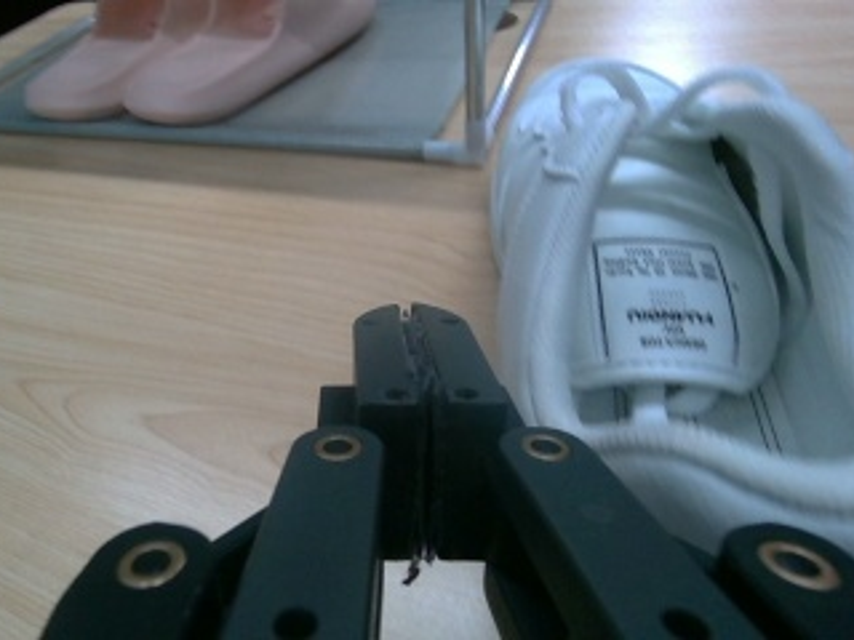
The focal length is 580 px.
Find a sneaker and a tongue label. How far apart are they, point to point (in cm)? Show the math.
Sneaker: at (708, 340), depth ≈ 15.4 cm
Tongue label: at (665, 313), depth ≈ 15.8 cm
Difference in the image plane ≈ 1.2 cm
Depth difference = 15.8 - 15.4 = 0.4 cm
Straight-line distance = √(difference in the image plane² + depth difference²) = √(1.2² + 0.4²) = 1.3 cm
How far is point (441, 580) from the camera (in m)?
0.175
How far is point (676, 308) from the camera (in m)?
0.159
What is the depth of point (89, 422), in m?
0.239
